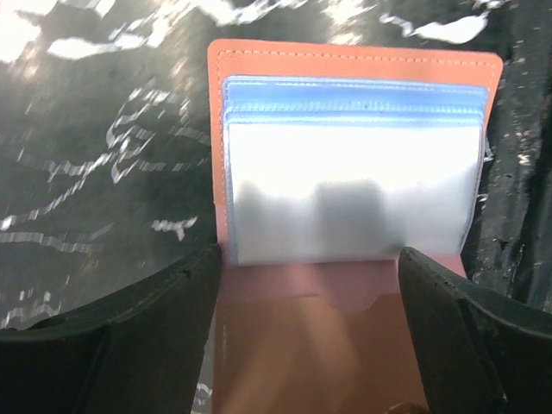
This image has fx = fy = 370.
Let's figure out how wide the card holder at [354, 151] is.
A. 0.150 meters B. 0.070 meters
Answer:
B. 0.070 meters
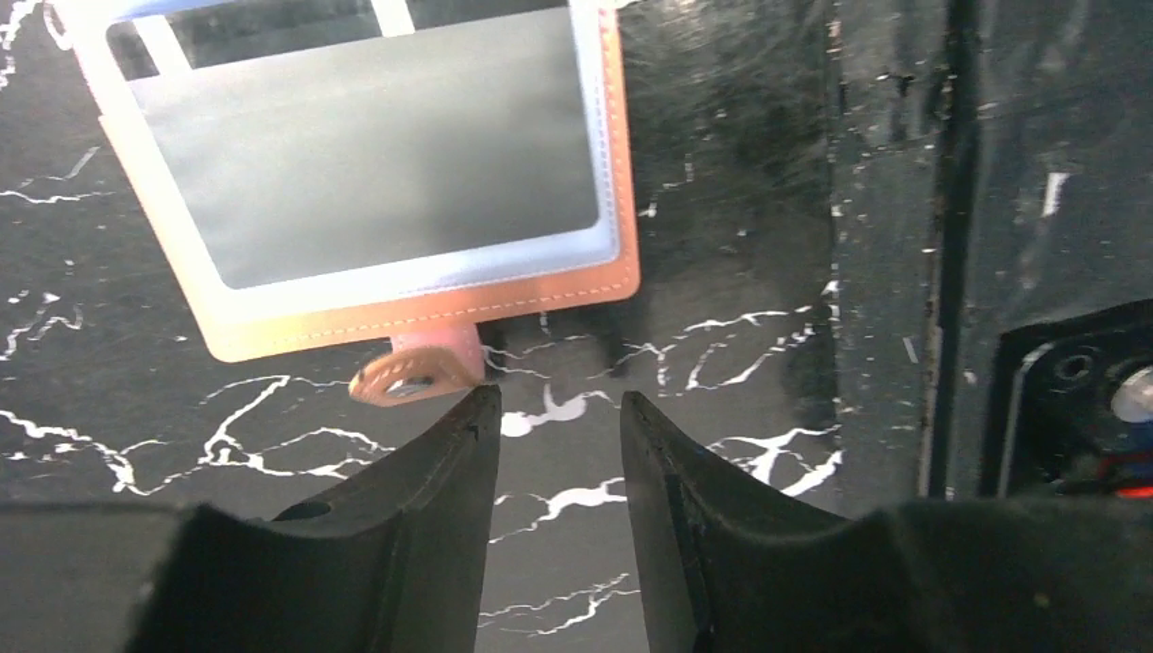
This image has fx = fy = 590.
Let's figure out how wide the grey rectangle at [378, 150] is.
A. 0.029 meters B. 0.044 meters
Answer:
B. 0.044 meters
